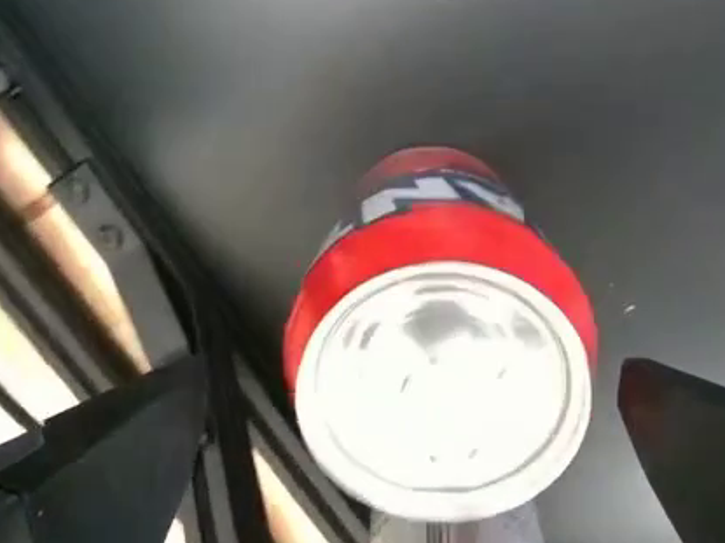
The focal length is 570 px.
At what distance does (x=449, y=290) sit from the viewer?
10.1 cm

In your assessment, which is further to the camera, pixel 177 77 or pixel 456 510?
pixel 177 77

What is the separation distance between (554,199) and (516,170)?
0.019 m

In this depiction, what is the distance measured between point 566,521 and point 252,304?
0.599 ft

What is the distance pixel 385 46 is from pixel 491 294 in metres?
0.135

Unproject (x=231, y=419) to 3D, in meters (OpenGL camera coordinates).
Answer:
(-0.046, -0.053, -0.199)

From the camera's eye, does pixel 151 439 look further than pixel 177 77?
No

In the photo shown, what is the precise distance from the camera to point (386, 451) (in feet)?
0.370

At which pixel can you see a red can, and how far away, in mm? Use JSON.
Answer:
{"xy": [442, 376], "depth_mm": 105}

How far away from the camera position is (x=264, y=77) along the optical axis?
21.2cm

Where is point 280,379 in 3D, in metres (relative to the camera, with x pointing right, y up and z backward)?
(-0.037, -0.049, -0.255)

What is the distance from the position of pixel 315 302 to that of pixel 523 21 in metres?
0.144

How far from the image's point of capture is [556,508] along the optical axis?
26.8cm

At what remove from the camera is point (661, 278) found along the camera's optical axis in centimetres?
22.4

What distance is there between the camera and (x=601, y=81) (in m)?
0.201

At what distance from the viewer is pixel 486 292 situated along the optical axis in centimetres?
10.0

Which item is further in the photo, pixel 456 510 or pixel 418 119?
pixel 418 119

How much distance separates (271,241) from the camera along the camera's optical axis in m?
0.234
